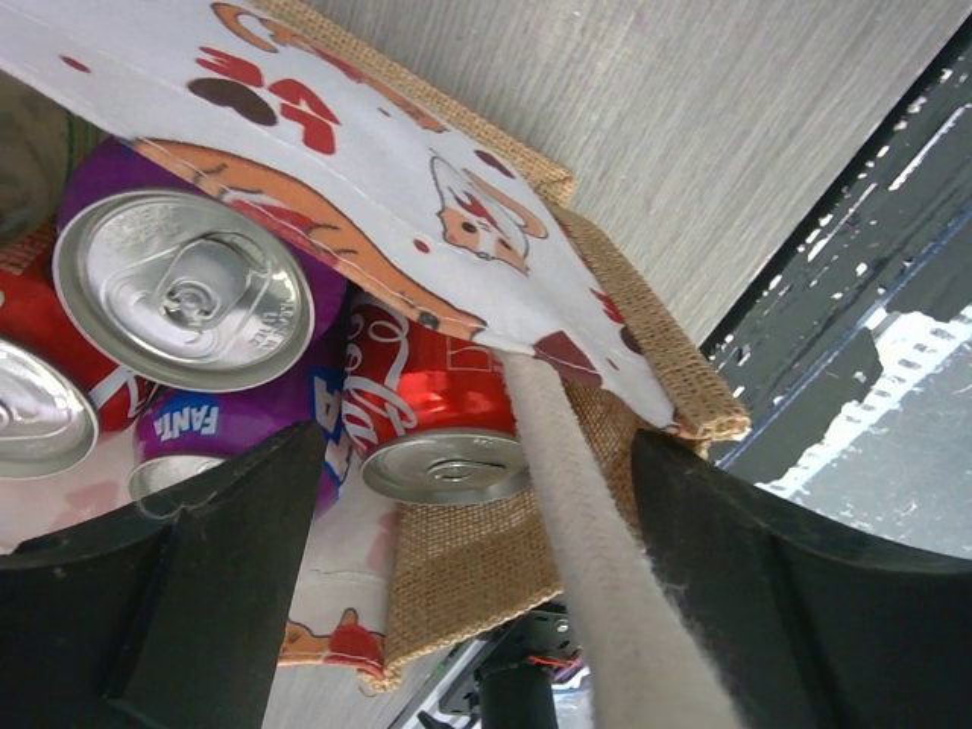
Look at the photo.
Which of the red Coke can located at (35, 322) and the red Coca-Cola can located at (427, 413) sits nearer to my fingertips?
The red Coca-Cola can

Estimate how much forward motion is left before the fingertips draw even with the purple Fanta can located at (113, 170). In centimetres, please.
2.6 cm

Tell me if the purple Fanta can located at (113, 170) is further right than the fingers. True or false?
False

